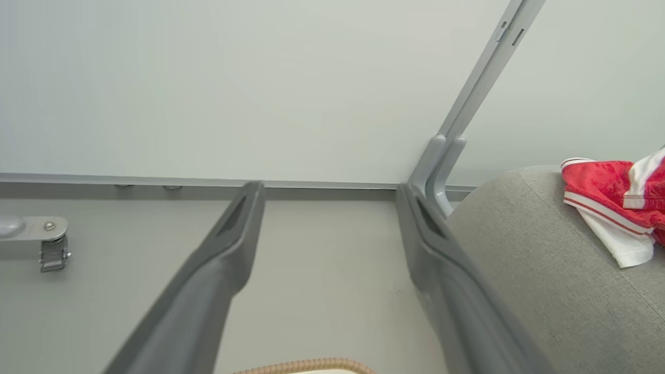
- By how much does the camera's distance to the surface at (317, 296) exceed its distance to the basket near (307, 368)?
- 24.1 centimeters.
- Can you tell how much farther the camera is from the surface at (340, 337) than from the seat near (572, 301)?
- 16.1 centimeters.
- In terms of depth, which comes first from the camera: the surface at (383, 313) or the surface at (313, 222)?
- The surface at (383, 313).
